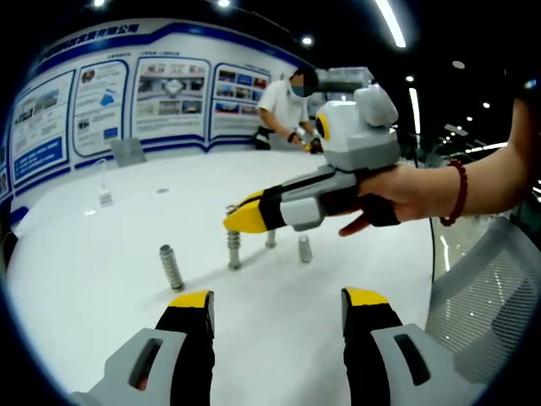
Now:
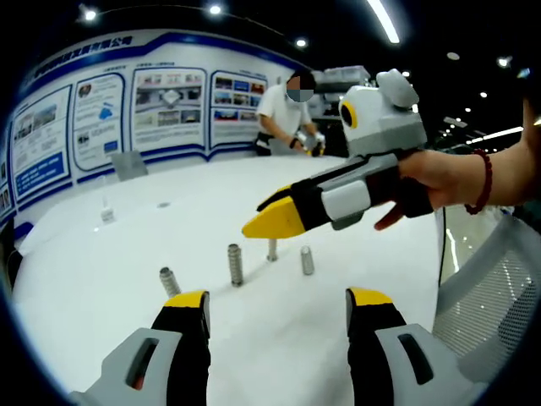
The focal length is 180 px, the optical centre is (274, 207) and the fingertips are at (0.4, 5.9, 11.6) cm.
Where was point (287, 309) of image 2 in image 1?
[285, 295]
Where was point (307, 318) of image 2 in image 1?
[303, 306]
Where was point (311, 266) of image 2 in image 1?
[309, 254]
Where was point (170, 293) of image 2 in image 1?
[168, 273]
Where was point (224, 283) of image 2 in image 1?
[222, 266]
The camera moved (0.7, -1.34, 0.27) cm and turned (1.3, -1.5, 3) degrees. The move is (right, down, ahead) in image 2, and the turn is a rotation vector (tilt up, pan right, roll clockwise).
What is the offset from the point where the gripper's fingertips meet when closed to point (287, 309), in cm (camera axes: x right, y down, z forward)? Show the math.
Match in image 1: (285, 295)
Lens distortion: too large to triangulate
Depth: about 17.5 cm
Right of the camera: about 1.5 cm
Down from the camera: about 11.4 cm
Offset = (right, down, depth) - fingertips = (1.5, 11.4, 17.5) - (0.4, 5.9, 11.6) = (1.1, 5.5, 5.9) cm
Is that point where the fingertips would close? no
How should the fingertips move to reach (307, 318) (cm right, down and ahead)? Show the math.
Match in image 1: (303, 306)
Lens distortion: too large to triangulate
Depth: about 16.3 cm
Right of the camera: about 3.5 cm
Down from the camera: about 11.9 cm
Offset = (right, down, depth) - fingertips = (3.5, 11.9, 16.3) - (0.4, 5.9, 11.6) = (3.1, 6.0, 4.7) cm
Is that point where the fingertips would close? no
